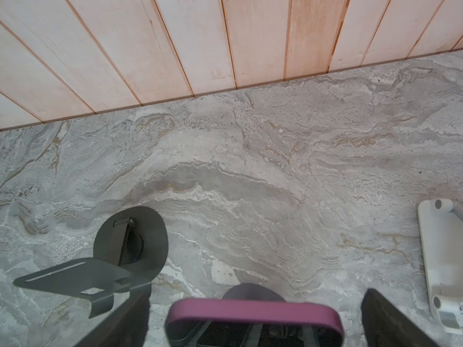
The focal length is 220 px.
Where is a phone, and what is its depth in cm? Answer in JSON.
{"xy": [222, 338], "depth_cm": 8.6}
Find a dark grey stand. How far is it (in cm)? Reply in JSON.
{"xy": [130, 247], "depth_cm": 23.9}
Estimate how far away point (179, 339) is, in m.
0.087
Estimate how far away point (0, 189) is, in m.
0.276
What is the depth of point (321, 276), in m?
0.227
